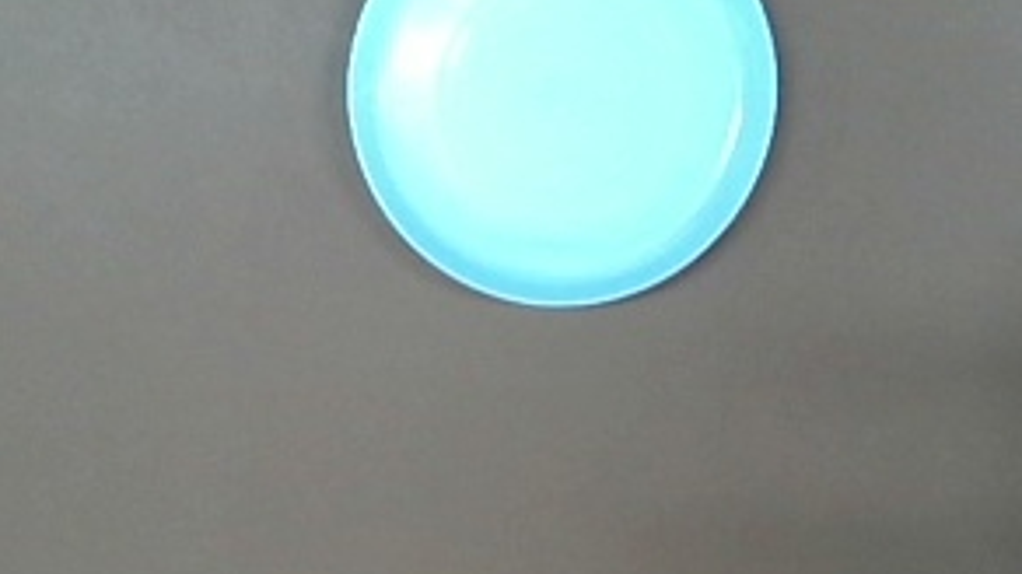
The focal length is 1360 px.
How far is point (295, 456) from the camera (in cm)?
63.6
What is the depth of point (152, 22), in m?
0.608
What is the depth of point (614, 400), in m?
0.624
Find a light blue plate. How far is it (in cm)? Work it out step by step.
Pixel: (561, 64)
Edge pixels: (348, 89), (775, 89)
Span in pixels = 775 - 348 = 427 px
Real span ≈ 18.5 cm
Distance = focal length · real span / span in pixels = 1360 · 18.5 / 427 = 58.9 cm
